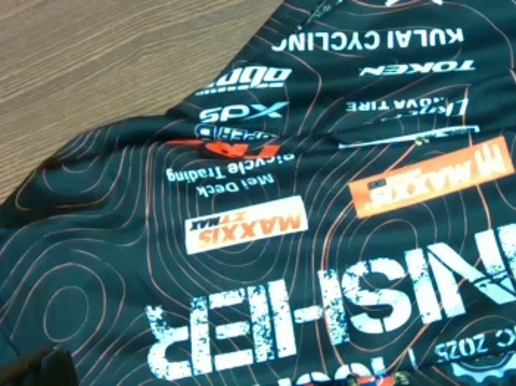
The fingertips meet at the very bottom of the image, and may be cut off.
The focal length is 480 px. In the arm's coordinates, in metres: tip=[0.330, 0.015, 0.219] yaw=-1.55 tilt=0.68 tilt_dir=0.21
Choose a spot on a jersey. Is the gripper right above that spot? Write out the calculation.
Jersey: at (345, 229)
Spot straight below the gripper: (349, 331)
Gap right in the image ≈ -0.002 m
Gap up in the image ≈ 0.065 m
Image right, in the arm's axes = (cos(yaw), sin(yaw)) = (cos(-1.55), sin(-1.55)) = (0.021, -1.000)
Image up, in the arm's axes = (-sin(yaw), cos(yaw)) = (1.000, 0.021)
Move = gap right · image right + gap up · image up = -0.002 · (0.021, -1.000) + 0.065 · (1.000, 0.021) = (0.065, 0.003) m
Target = tip + move = (0.330, 0.015) + (0.065, 0.003) = (0.395, 0.018) m
Distance to move = √(0.065² + 0.003²) = 0.065 m
Lined up (within 0.02 m)? 0.065 ≥ 0.02, so no
